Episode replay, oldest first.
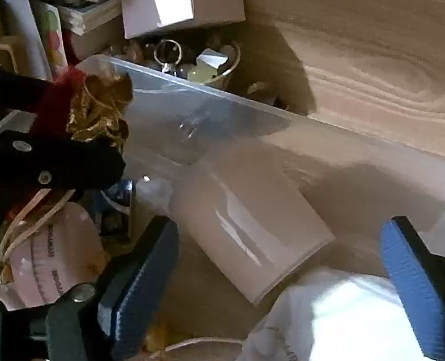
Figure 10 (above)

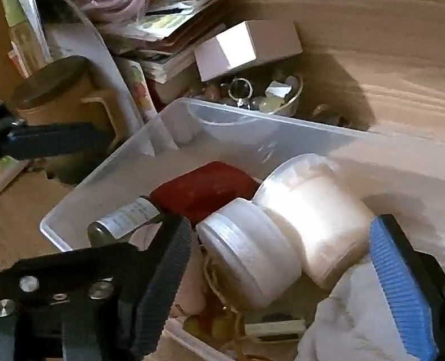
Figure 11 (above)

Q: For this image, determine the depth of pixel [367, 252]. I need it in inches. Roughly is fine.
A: 7 inches
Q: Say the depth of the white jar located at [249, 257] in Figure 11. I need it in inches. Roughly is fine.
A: 7 inches
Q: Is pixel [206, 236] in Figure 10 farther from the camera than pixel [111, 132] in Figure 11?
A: no
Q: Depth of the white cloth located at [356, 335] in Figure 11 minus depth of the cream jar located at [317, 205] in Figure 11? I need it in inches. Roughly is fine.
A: -2 inches
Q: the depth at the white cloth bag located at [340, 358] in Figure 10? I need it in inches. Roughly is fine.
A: 4 inches
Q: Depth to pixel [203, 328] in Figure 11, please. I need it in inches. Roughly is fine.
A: 8 inches
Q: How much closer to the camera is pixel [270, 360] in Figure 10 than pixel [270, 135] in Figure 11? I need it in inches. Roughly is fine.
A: 5 inches
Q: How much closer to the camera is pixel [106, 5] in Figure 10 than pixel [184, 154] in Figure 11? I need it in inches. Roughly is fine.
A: 3 inches
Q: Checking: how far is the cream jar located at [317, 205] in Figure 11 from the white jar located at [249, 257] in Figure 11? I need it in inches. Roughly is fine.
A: 2 inches
